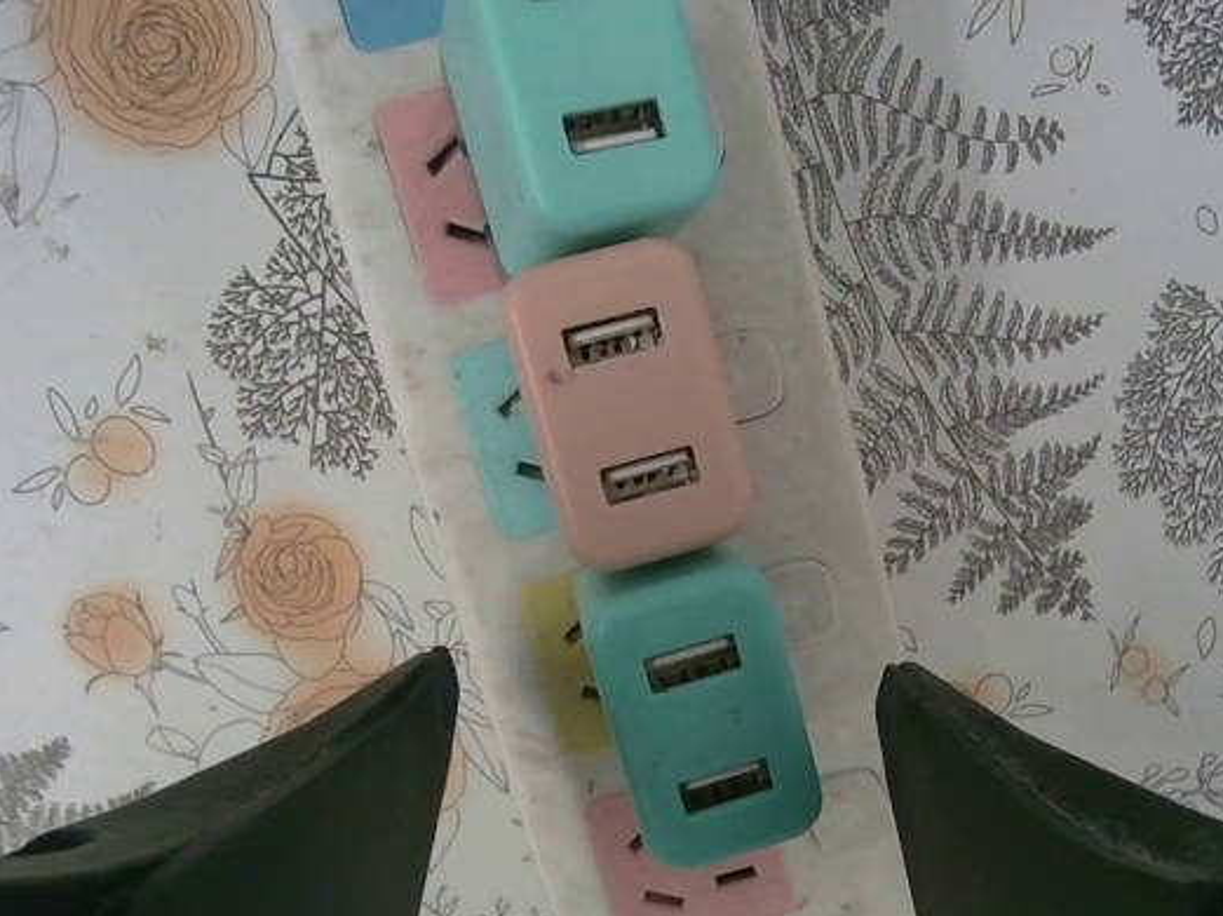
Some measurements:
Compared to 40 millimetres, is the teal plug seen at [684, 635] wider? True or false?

False.

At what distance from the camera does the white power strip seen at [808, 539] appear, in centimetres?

The white power strip seen at [808, 539] sits about 16.6 centimetres away.

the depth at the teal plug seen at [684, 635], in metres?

I'd estimate 0.121 metres.

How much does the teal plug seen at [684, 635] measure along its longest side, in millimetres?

About 42 millimetres.

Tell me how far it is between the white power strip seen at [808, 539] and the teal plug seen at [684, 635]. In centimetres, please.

About 5.2 centimetres.

